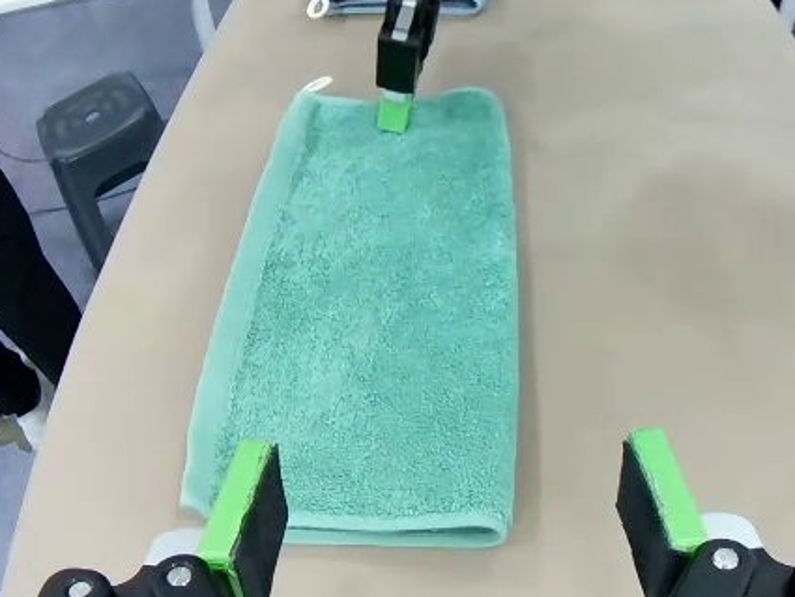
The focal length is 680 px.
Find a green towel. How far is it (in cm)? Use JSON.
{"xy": [363, 350], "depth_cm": 39.6}
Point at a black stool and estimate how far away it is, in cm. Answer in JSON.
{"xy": [98, 135], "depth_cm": 128.6}
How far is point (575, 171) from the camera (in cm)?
49.1
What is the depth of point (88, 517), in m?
0.332
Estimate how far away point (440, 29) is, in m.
0.621
